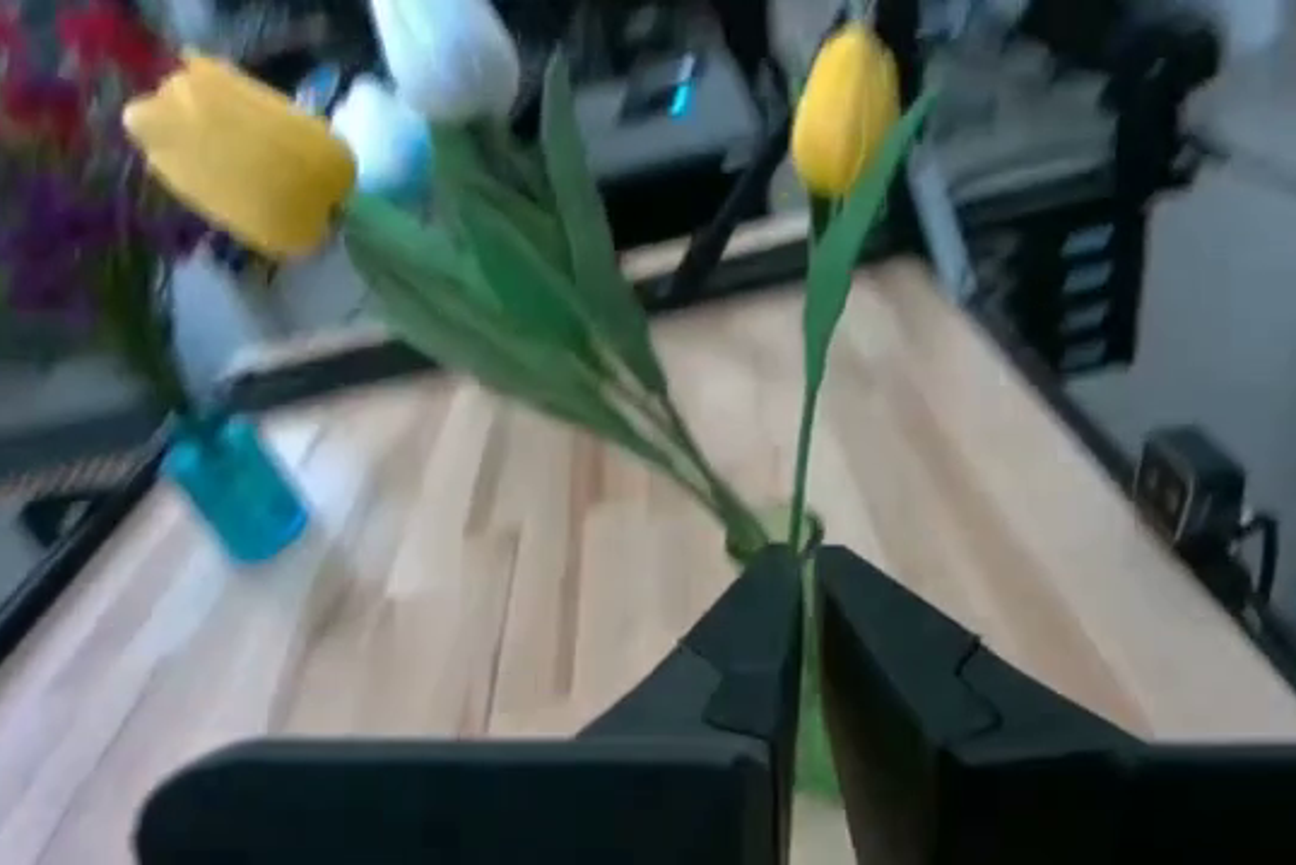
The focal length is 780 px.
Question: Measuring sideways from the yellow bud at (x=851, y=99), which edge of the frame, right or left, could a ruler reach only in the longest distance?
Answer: left

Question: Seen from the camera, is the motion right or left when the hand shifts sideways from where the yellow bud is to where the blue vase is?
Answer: left

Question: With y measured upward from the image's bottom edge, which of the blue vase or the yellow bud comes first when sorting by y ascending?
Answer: the blue vase

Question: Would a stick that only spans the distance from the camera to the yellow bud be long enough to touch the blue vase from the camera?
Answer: no

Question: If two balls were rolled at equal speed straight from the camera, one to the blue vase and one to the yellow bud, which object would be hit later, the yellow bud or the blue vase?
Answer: the blue vase

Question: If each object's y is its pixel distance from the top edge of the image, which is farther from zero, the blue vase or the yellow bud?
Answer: the blue vase

